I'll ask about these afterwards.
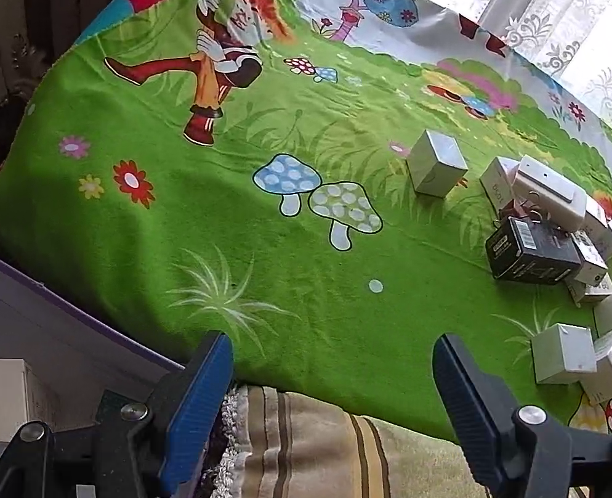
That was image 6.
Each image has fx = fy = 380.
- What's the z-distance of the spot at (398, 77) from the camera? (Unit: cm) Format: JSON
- {"answer_cm": 44.0}
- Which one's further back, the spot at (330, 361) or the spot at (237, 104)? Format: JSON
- {"answer": "spot at (237, 104)"}
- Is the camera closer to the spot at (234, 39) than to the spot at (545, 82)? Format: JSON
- {"answer": true}
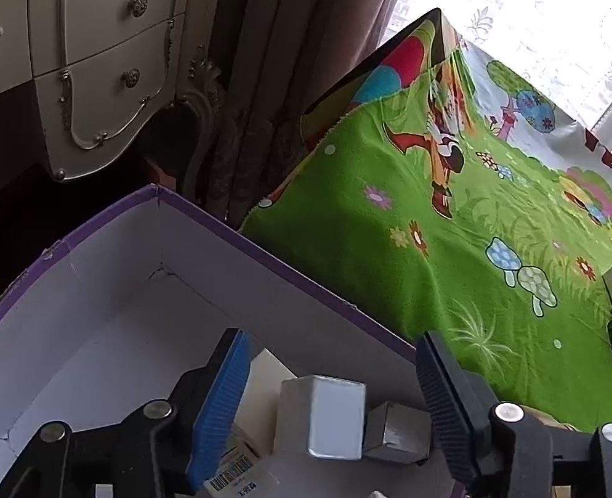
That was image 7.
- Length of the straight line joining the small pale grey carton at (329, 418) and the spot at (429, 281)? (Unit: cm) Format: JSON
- {"answer_cm": 14.4}
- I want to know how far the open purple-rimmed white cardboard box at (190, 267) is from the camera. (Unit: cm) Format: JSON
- {"answer_cm": 32.1}
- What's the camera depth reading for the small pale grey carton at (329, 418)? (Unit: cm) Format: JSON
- {"answer_cm": 18.5}
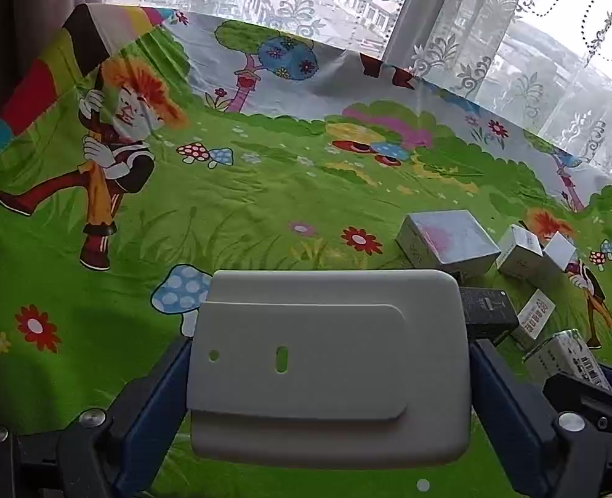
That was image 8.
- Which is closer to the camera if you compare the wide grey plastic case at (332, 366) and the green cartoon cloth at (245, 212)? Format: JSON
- {"answer": "wide grey plastic case"}
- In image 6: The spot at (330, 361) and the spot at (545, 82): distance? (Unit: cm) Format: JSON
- {"answer_cm": 64.0}
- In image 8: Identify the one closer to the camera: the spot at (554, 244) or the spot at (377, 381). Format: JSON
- {"answer": "spot at (377, 381)"}
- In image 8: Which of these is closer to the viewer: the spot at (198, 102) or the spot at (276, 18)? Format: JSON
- {"answer": "spot at (198, 102)"}
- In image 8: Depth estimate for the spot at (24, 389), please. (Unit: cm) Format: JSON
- {"answer_cm": 17.3}
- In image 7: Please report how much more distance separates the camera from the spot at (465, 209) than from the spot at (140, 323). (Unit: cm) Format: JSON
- {"answer_cm": 5.8}
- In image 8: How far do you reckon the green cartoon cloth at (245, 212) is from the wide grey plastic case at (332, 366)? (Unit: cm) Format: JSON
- {"answer_cm": 26.2}
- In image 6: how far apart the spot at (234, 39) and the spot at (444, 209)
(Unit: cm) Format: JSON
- {"answer_cm": 27.7}
